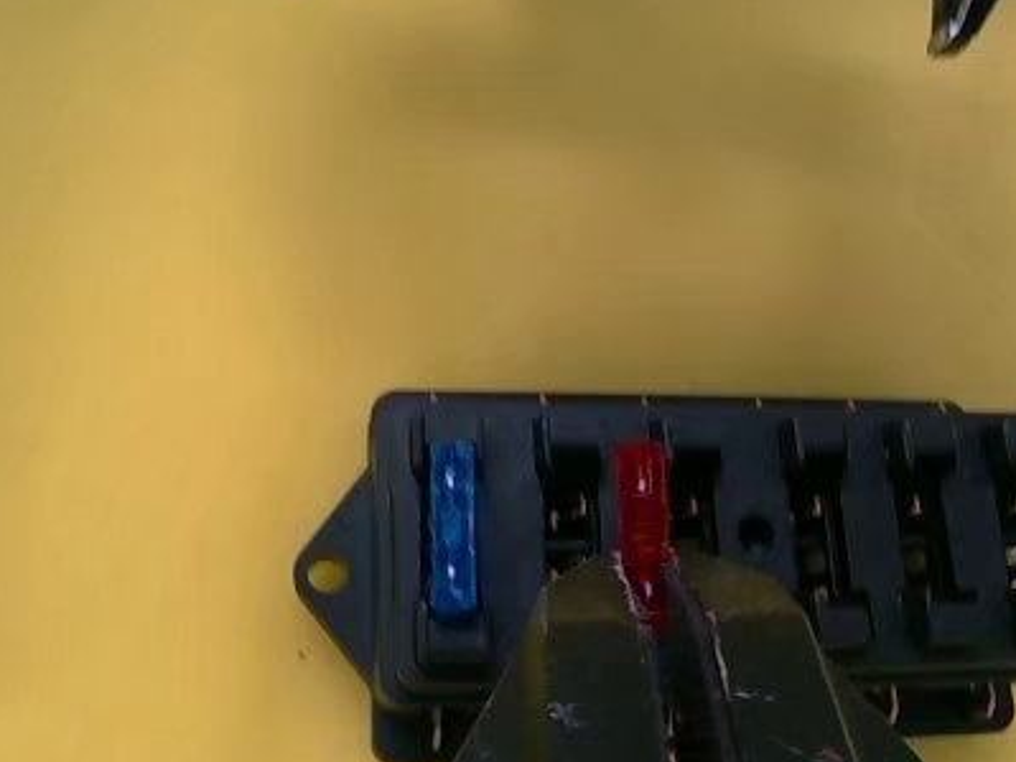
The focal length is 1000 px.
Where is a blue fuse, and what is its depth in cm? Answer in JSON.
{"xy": [451, 460], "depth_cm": 11.8}
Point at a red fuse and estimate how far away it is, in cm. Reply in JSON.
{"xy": [640, 460], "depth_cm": 11.1}
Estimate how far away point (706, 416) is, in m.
0.13
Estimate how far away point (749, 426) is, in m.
0.13
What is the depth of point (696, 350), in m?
0.16
